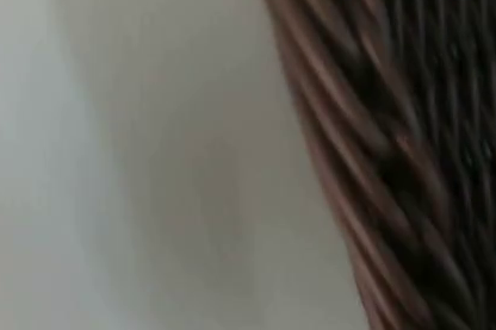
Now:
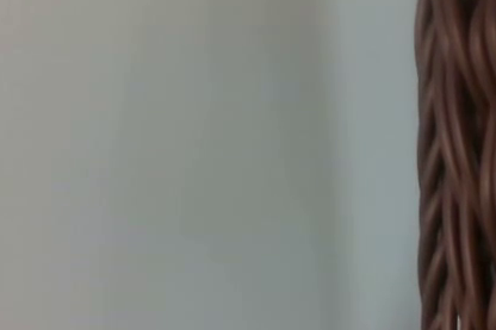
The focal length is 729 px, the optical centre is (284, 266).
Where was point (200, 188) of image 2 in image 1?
out of view
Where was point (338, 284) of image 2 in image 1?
out of view
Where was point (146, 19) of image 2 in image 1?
out of view
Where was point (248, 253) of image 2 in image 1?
out of view
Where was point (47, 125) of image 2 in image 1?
out of view
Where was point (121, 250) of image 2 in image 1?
out of view
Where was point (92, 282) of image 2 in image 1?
out of view
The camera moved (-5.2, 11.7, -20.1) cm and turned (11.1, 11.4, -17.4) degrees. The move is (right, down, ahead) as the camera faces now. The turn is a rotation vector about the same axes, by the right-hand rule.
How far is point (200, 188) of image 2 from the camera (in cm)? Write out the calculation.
Same point in image 1: out of view, so can't triangulate
Estimated depth ~ 33.6 cm
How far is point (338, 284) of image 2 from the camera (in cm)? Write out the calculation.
Same point in image 1: out of view, so can't triangulate
Estimated depth ~ 37.6 cm
